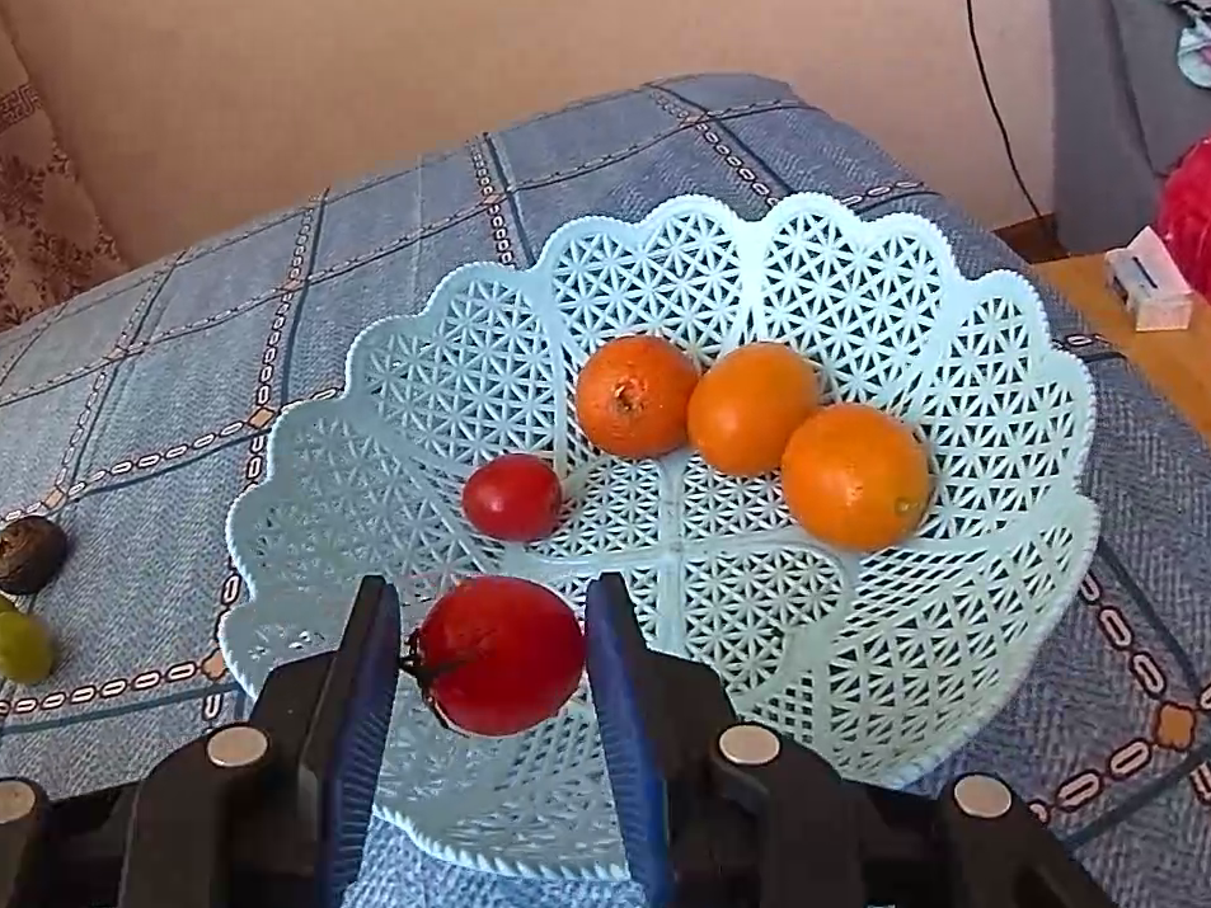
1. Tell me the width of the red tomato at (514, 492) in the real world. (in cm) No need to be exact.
Roughly 3 centimetres.
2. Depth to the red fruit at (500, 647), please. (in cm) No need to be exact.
About 11 centimetres.
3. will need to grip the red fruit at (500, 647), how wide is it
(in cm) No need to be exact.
Maybe 3 centimetres.
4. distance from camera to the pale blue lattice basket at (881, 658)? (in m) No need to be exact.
It's about 0.15 metres away.
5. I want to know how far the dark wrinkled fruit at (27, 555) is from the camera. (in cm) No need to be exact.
I'd estimate 30 centimetres.
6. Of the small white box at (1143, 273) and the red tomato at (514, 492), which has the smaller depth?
The red tomato.
